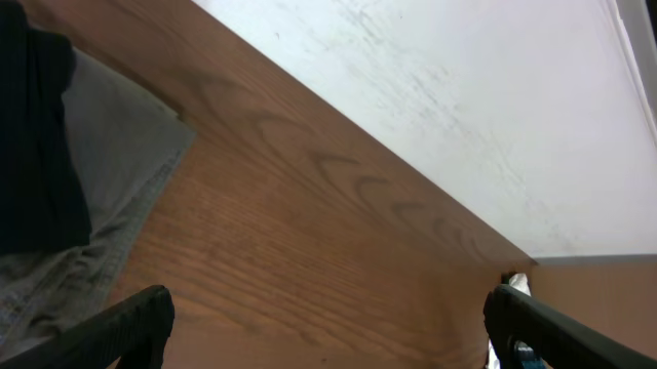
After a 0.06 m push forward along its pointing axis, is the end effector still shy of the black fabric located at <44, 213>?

Yes.

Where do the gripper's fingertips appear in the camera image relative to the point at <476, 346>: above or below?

The gripper's fingertips appear above the point at <476, 346> in the camera image.

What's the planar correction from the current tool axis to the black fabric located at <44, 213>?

Go 19.8 cm to the left and 4.6 cm down.

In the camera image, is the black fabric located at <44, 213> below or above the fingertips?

In the camera image, the black fabric located at <44, 213> is above the fingertips.

